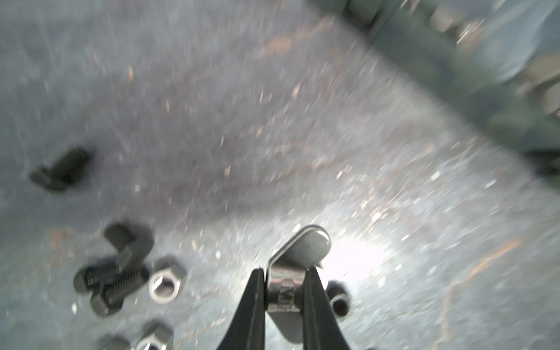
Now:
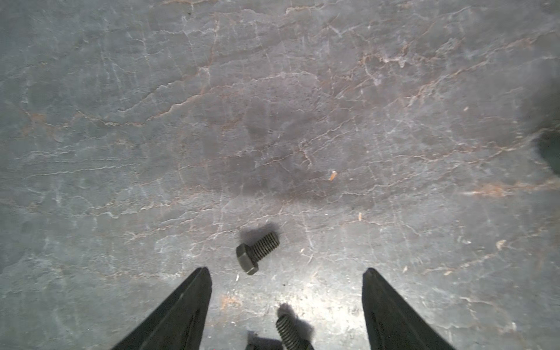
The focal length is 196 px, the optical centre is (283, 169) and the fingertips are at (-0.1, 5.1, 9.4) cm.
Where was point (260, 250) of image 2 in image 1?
[63, 170]
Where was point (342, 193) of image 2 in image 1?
[144, 90]
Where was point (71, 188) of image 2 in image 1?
out of view
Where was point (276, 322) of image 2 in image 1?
[106, 234]
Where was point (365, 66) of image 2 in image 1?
out of view
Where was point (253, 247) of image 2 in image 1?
[54, 168]
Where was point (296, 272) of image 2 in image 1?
[120, 181]
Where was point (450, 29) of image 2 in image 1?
out of view
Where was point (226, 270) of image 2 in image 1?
[47, 205]
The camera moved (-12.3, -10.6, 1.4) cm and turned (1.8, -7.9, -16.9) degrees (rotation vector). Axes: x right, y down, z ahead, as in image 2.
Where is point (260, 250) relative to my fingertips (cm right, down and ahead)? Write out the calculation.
In image 1: (63, 170)
Lens distortion: small
Without the rotation = (63, 170) rotated by (-1.8, 7.9, 16.9) degrees = (123, 123)
Shift in x = 123 - 260 = -137 px
Pixels from centre = 123 - 283 = -160 px
Depth = (focal length * move right - pixels from centre * move ahead) / shift = (196 * (-12.3) - (-160) * 1.4) / (-137) = (-2410.8 - (-224)) / (-137) = -2186.8 / (-137) = 16.0 cm
Right of the camera: about -1.9 cm
Down from the camera: about 6.2 cm
Offset = (right, down, depth) - fingertips = (-1.9, 6.2, 16.0) - (-0.1, 5.1, 9.4) = (-1.8, 1.1, 6.6) cm
Would closing now pinch that exact spot? no
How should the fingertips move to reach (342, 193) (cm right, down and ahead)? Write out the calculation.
In image 1: (144, 90)
Lens distortion: small
Without the rotation = (144, 90) rotated by (-1.8, 7.9, 16.9) degrees = (207, 73)
Shift in x = 207 - 342 = -135 px
Pixels from centre = 207 - 283 = -76 px
Depth = (focal length * move right - pixels from centre * move ahead) / shift = (196 * (-12.3) - (-76) * 1.4) / (-135) = (-2410.8 - (-106.4)) / (-135) = -2304.4 / (-135) = 17.1 cm
Right of the camera = (x - centre x) * depth / focal length = (342 - 283) * 17.1 / 196 = 5.1 cm
Down from the camera = (y - centre y) * depth / focal length = (193 - 169) * 17.1 / 196 = 2.1 cm
Offset = (right, down, depth) - fingertips = (5.1, 2.1, 17.1) - (-0.1, 5.1, 9.4) = (5.2, -3.0, 7.7) cm
Would closing now pinch that exact spot? no
